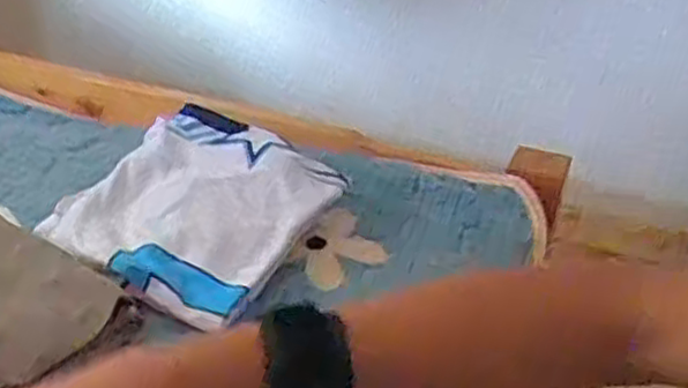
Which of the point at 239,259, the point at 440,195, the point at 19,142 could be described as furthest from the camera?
the point at 19,142

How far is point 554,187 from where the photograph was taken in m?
1.14

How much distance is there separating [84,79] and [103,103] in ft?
0.16

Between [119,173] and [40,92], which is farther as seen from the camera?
[40,92]

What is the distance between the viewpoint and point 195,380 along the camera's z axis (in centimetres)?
34.3

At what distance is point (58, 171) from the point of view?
3.278 ft

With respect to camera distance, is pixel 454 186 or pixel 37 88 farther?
pixel 37 88

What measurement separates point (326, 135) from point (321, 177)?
233 mm

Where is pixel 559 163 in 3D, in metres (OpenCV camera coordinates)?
(0.292, -0.041, 1.118)

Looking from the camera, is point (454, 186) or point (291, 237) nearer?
point (291, 237)

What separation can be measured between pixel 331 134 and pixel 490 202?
9.92 inches

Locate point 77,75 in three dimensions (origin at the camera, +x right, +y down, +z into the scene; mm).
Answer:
(-404, -180, 1252)

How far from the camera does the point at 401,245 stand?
0.90 meters

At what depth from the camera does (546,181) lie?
1.14 meters

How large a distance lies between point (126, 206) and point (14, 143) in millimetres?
356

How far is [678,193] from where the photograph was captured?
51.67 inches

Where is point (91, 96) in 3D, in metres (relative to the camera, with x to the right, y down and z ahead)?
(-0.382, -0.148, 1.248)

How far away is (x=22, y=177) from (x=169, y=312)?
37.2 centimetres

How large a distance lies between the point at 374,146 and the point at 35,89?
554mm

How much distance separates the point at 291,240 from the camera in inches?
33.73

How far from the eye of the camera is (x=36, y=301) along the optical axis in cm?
66.8

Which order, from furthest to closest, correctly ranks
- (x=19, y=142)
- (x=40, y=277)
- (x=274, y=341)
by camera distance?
(x=19, y=142)
(x=40, y=277)
(x=274, y=341)

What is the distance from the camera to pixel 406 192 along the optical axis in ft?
3.25
